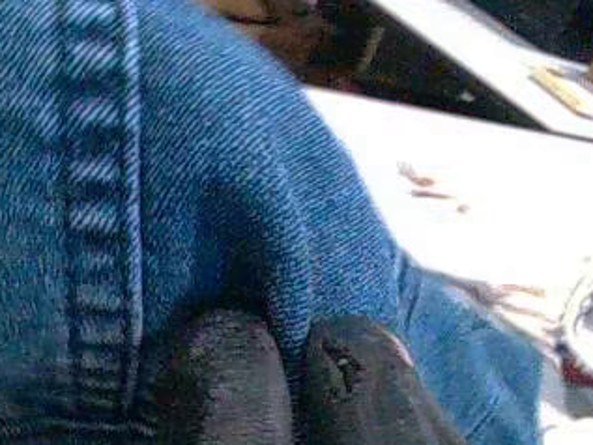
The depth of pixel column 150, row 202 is 9.5 cm.
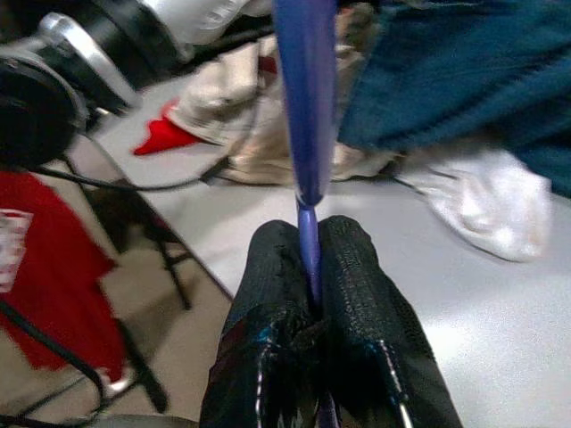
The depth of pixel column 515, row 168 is 31.8 cm.
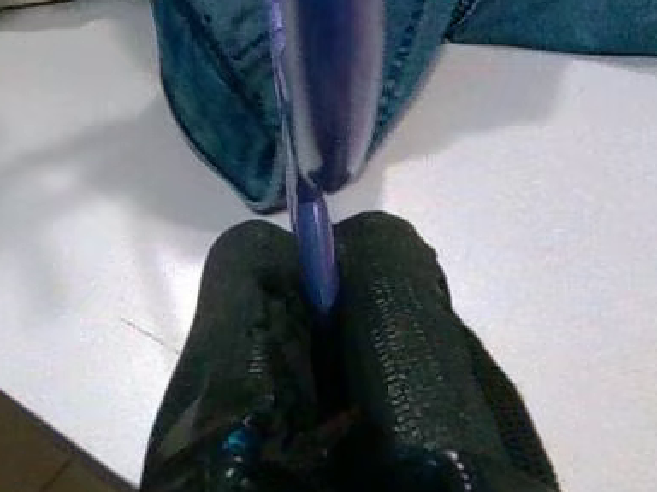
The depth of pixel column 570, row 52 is 34.6 cm.
